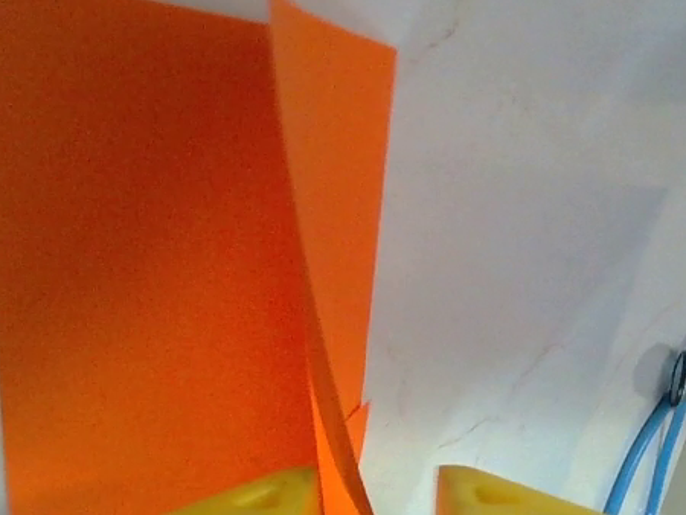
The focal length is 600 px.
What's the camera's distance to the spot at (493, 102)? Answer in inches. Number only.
7.7
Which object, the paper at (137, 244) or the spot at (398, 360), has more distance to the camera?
spot at (398, 360)
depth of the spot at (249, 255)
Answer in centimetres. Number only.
13.9
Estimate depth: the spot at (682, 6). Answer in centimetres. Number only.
29.0
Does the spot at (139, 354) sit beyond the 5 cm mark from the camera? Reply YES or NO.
YES
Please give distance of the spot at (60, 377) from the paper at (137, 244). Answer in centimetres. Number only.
2.9
